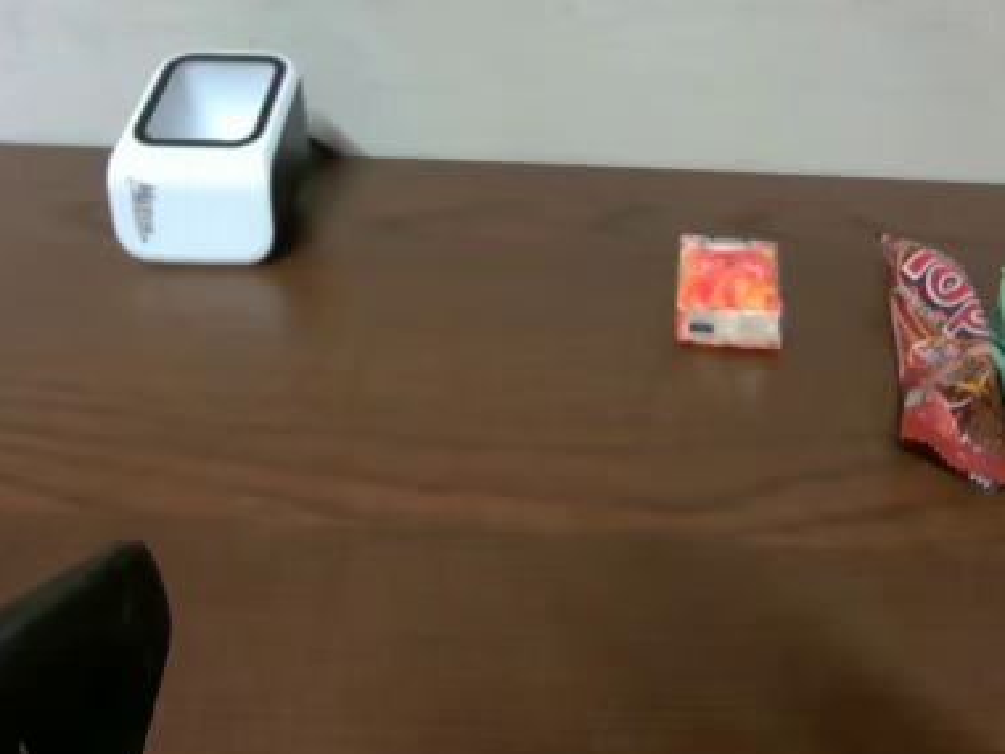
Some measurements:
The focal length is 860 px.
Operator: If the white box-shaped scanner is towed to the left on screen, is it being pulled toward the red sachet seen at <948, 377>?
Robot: no
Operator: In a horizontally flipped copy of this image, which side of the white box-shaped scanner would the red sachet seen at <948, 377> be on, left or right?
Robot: left
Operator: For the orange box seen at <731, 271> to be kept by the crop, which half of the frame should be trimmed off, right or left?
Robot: left
